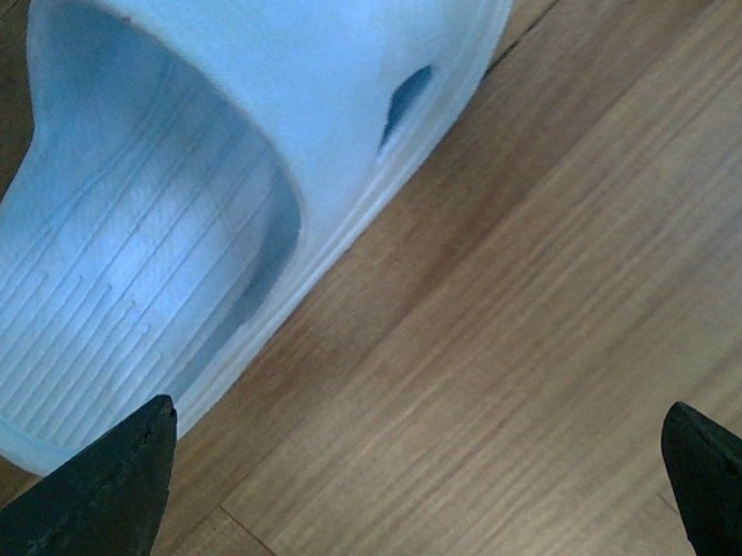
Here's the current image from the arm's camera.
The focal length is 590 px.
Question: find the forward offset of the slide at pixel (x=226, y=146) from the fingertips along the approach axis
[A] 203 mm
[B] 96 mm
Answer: [B]

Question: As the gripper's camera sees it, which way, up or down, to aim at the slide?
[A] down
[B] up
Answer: [B]

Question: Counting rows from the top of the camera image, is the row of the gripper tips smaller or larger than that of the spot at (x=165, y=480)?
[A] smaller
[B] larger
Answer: [A]

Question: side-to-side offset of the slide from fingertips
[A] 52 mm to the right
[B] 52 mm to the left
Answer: [B]

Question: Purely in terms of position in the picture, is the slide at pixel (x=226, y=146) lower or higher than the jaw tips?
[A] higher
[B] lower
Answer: [A]

